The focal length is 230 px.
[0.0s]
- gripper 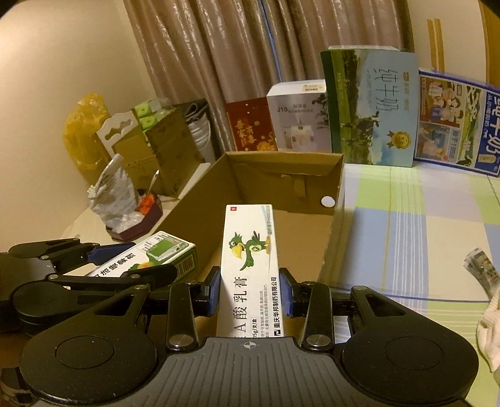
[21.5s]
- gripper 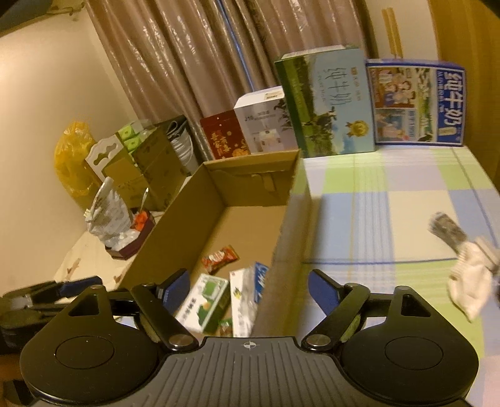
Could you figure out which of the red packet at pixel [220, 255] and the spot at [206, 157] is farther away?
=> The spot at [206, 157] lies farther out.
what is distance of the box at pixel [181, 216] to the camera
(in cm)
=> 42.4 cm, roughly.
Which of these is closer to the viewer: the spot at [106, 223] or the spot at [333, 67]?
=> The spot at [333, 67] is closest.
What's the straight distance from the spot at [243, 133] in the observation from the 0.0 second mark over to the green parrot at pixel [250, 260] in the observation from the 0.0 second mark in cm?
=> approx 48.7 cm
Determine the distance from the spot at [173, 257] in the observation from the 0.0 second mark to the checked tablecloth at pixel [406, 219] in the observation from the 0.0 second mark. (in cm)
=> Estimated: 39.1 cm.
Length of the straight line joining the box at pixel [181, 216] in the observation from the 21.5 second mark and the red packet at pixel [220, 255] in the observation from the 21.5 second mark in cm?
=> roughly 10.4 cm
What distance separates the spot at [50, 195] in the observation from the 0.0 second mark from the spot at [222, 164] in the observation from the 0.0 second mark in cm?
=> 142.4 cm or so.
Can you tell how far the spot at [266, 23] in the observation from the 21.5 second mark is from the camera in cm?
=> Depth: 102.0 cm.
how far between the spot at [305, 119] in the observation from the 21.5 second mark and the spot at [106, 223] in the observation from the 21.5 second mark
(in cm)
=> I'd say 104.9 cm.
